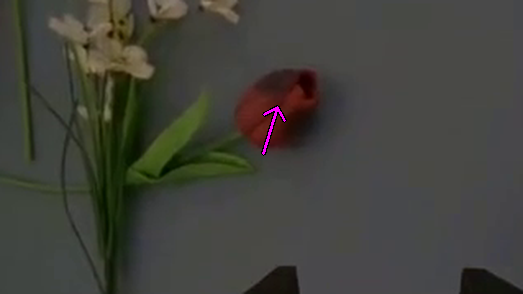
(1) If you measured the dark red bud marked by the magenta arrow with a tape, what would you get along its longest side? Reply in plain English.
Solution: Taking its longest dimension, the dark red bud marked by the magenta arrow measures about 4.5 cm.
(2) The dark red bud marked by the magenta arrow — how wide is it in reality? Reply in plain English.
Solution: The dark red bud marked by the magenta arrow is roughly 3.0 cm across.
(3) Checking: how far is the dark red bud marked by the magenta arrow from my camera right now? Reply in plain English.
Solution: The dark red bud marked by the magenta arrow appears at a camera distance of 25.7 cm.
